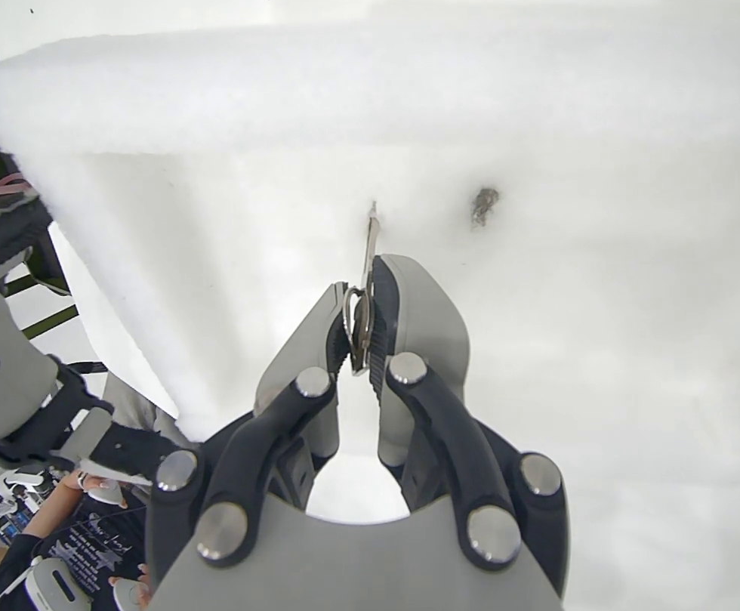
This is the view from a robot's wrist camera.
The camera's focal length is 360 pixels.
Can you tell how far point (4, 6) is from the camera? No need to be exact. 29 cm
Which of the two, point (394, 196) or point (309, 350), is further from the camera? Point (394, 196)
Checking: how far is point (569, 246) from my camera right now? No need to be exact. 16 cm
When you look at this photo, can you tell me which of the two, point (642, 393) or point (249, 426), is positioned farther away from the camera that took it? Point (642, 393)
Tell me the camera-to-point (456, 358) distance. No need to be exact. 9 cm
